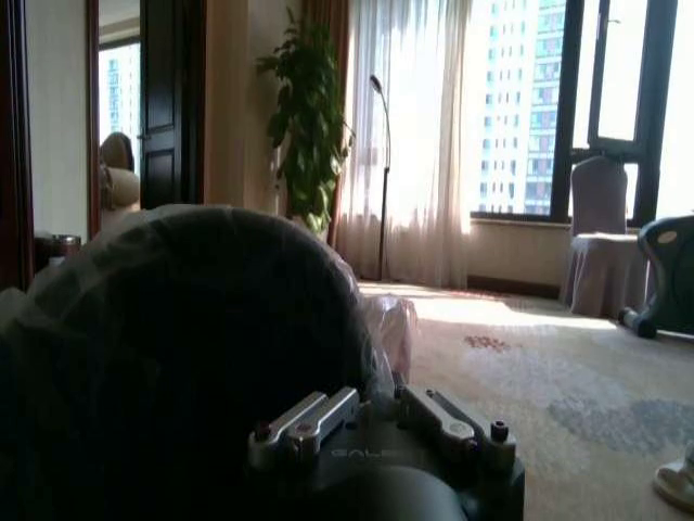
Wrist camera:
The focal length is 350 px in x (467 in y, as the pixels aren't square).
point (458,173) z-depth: 10.3 feet
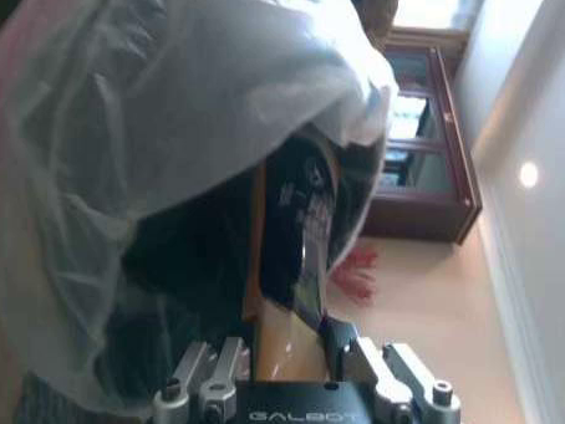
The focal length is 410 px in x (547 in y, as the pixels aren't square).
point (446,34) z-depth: 13.2 feet
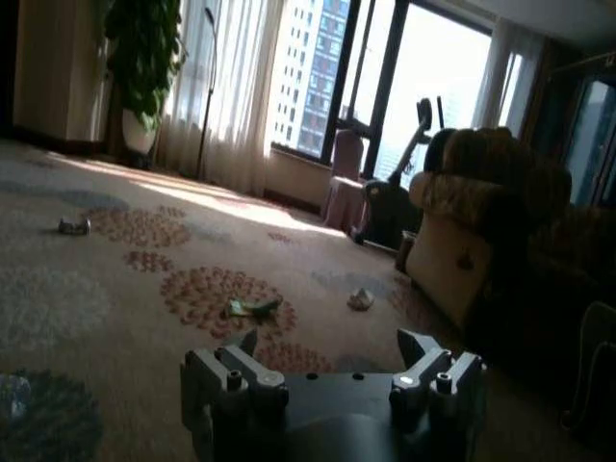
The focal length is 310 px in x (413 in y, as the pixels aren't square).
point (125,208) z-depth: 6.5 feet
